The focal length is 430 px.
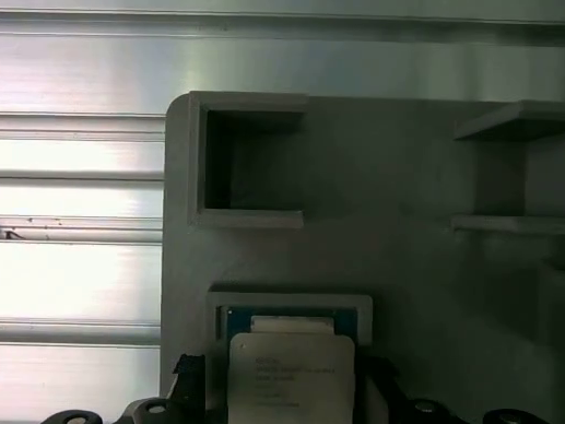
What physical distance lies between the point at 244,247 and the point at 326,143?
0.049 m

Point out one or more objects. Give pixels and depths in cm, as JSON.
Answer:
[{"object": "grey holder tray", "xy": [399, 188], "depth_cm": 16.2}, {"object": "slatted aluminium table", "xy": [39, 286], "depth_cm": 16.1}, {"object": "cpu", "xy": [290, 387], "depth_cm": 14.7}]

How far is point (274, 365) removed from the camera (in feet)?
0.479

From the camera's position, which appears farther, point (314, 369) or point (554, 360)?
point (554, 360)

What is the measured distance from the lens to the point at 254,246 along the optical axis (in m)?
0.159

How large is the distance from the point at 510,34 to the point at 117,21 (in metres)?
0.152

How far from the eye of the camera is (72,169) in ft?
0.528

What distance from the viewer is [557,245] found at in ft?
0.546

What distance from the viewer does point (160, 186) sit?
0.162 metres

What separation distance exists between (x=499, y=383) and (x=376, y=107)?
0.371 feet

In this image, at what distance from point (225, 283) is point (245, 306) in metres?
0.014

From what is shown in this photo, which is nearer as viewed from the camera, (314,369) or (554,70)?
(314,369)

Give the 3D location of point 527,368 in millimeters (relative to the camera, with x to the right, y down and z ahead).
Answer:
(92, 59, 167)

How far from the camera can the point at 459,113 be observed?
0.163 meters

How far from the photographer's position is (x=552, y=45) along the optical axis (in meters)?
0.172

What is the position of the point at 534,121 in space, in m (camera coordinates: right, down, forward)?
(0.075, -0.027, 0.132)

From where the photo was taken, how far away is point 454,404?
16.7cm
